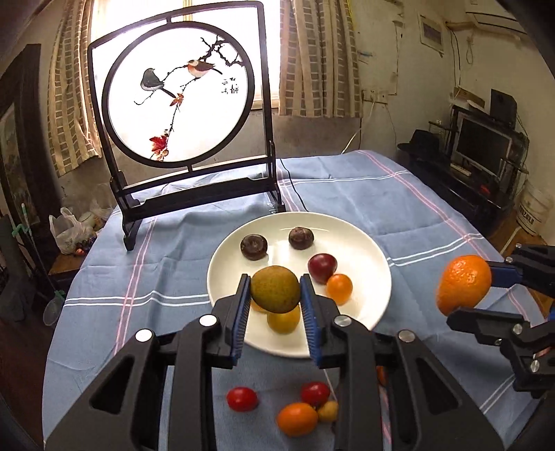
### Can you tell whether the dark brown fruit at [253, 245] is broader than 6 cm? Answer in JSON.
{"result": false}

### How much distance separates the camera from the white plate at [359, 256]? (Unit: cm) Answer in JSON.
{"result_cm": 31.8}

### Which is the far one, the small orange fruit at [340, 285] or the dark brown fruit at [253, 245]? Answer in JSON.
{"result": "dark brown fruit"}

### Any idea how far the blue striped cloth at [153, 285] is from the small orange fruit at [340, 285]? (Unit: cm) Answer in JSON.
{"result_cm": 27.9}

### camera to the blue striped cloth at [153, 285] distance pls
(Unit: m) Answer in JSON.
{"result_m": 0.292}

